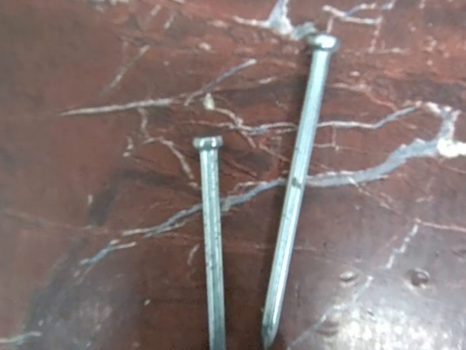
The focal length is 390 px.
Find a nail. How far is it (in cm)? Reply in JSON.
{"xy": [325, 44], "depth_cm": 8.1}
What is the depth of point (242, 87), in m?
0.088
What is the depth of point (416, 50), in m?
0.088
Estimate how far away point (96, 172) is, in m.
0.090
